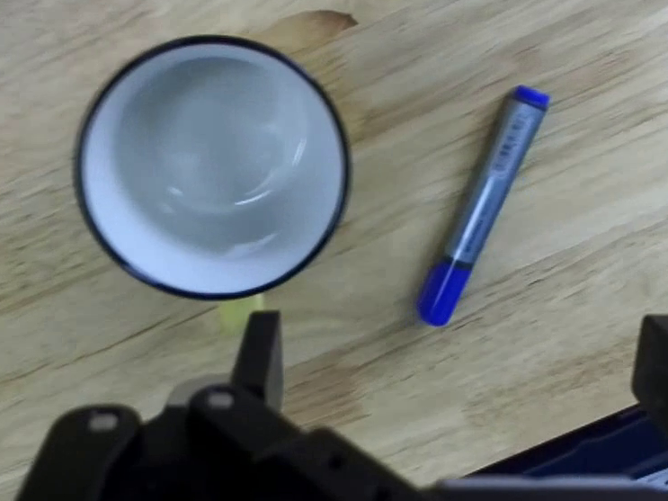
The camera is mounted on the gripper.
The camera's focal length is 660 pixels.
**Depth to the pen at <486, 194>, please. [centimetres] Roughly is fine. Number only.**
32

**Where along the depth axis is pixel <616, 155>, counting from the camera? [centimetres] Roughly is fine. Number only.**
34

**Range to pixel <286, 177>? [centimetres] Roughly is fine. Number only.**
31

